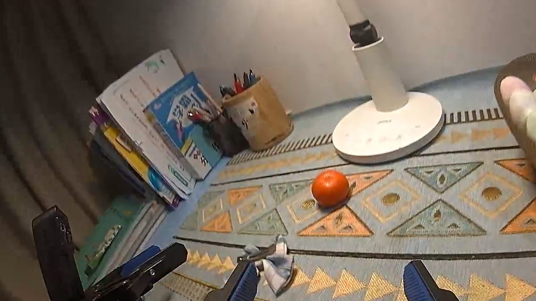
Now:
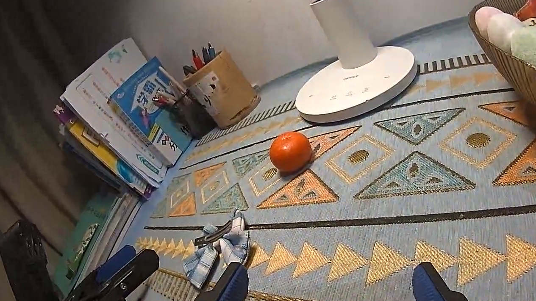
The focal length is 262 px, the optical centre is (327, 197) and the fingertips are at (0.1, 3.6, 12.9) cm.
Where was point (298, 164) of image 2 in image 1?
[337, 200]
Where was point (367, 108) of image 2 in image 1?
[399, 154]
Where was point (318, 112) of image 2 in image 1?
[355, 153]
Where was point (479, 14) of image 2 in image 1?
[504, 84]
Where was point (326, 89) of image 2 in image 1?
[361, 131]
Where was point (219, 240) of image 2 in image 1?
[262, 260]
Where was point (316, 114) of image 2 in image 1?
[353, 154]
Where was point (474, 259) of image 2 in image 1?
[480, 291]
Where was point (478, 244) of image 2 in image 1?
[484, 280]
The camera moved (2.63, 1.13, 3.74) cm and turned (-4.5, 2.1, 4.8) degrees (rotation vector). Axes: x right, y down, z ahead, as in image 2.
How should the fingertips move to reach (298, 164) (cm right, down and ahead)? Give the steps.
Same point in image 1: (337, 200)
Lens distortion: small
With the camera's turn undone = (337, 200) rotated by (4.5, -2.1, -4.8) degrees = (327, 179)
Parallax in x = 327 - 298 = 29 px
Pixels from centre = 327 - 327 = 0 px
Depth = (focal length × move right - pixels from centre × move ahead) / parallax = (262 × 2.63 - 0 × 3.74) / 29 = (689.06 - 0) / 29 = 689.06 / 29 = 23.8 cm
Right of the camera = (x - centre x) × depth / focal length = (298 - 327) × 23.8 / 262 = -2.6 cm
Down from the camera = (y - centre y) × depth / focal length = (164 - 197) × 23.8 / 262 = -3.0 cm
Offset = (right, down, depth) - fingertips = (-2.6, -3.0, 23.8) - (0.1, 3.6, 12.9) = (-2.7, -6.6, 10.9) cm
Would closing now pinch that exact spot? no
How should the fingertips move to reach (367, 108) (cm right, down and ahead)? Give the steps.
Same point in image 1: (399, 154)
Lens distortion: too large to triangulate
Estimated depth ≈ 24.5 cm
Right of the camera ≈ 3.9 cm
Down from the camera ≈ -8.8 cm
Offset = (right, down, depth) - fingertips = (3.9, -8.8, 24.5) - (0.1, 3.6, 12.9) = (3.8, -12.4, 11.6) cm
Would closing now pinch that exact spot? no
